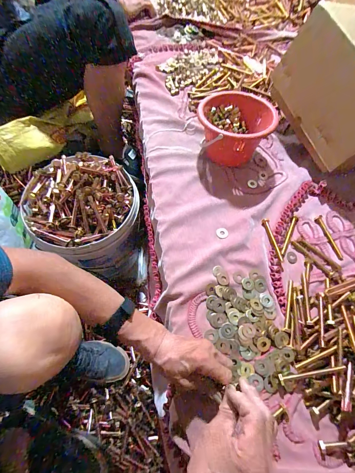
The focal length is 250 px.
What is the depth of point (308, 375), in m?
0.405
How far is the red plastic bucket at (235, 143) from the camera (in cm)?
59.9
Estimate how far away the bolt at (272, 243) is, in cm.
53.6
